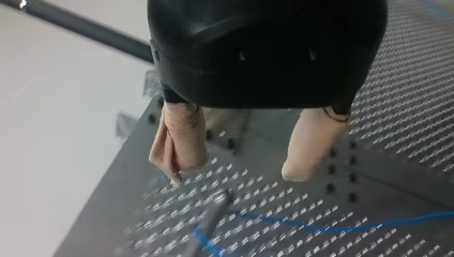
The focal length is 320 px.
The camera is 322mm above the tabletop.
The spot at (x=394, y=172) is 0mm above the tabletop.
